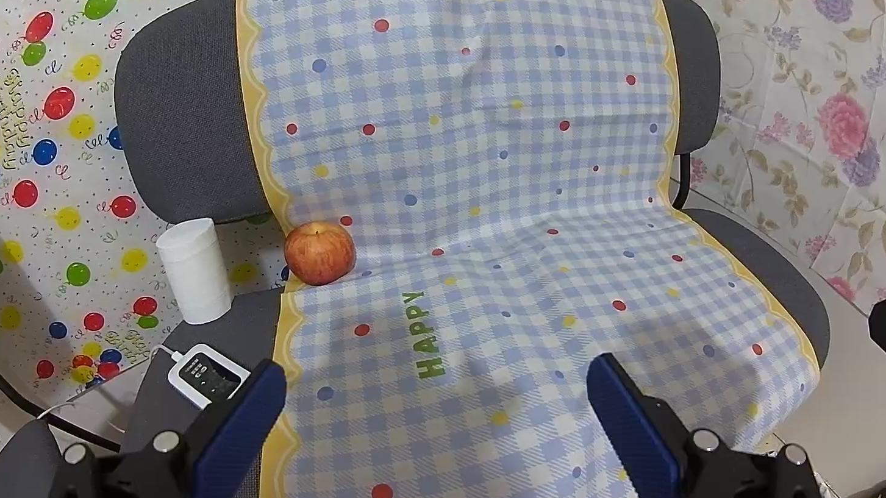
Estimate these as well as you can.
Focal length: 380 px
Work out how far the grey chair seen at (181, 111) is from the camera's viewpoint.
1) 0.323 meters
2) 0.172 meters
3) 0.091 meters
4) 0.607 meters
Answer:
1)
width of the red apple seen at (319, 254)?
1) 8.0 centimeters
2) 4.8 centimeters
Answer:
1)
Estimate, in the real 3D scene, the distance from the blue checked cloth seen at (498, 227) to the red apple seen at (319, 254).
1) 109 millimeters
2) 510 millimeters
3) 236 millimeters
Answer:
3)
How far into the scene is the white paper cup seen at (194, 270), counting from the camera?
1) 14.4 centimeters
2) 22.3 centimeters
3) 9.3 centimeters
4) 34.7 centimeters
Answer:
4)
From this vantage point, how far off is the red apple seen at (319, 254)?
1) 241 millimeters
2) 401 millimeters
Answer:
2)
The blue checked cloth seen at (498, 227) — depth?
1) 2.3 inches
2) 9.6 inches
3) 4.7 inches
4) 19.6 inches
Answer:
4)
